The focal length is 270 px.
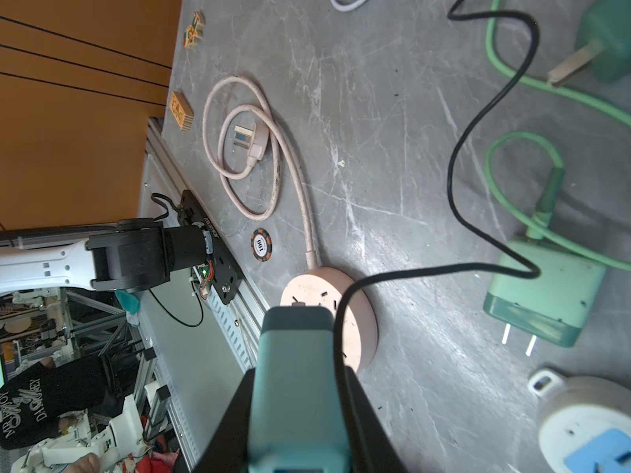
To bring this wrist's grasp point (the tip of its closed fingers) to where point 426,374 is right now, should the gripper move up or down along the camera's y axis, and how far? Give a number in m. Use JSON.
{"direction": "down", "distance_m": 0.055}

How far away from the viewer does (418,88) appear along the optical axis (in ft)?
0.65

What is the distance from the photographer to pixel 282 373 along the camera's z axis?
2.96 inches

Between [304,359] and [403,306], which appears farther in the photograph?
[403,306]

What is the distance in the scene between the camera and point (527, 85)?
0.16 metres

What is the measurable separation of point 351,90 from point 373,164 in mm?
65

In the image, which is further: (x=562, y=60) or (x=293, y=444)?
(x=562, y=60)

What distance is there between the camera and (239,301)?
15.53 inches

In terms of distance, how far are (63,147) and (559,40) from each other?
2.294 feet

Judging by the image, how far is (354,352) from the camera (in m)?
0.23

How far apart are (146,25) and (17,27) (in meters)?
0.17

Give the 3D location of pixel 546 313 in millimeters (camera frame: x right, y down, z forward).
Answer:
(120, 38, 147)

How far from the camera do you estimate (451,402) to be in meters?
0.21

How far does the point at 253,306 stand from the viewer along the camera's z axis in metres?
0.37

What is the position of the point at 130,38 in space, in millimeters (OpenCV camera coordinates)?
(-326, -324, 440)

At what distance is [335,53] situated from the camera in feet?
0.78

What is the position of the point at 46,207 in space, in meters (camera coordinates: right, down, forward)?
(-0.565, -0.056, 0.522)

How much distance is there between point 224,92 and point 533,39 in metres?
0.33

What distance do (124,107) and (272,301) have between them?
1.573 feet

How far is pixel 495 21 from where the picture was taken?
0.17m

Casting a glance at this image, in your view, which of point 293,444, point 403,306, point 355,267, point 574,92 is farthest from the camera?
point 355,267

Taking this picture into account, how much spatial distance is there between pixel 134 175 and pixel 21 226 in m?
0.23

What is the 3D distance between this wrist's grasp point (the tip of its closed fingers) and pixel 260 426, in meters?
0.03

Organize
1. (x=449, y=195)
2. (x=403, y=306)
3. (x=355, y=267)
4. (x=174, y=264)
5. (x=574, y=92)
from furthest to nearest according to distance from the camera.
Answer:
(x=174, y=264), (x=355, y=267), (x=403, y=306), (x=449, y=195), (x=574, y=92)

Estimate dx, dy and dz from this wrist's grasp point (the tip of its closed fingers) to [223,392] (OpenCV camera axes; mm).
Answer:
(-159, 207, 366)

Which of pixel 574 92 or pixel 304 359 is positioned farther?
pixel 574 92

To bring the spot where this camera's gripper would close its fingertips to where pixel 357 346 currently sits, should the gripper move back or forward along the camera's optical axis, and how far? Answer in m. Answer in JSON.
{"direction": "forward", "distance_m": 0.131}
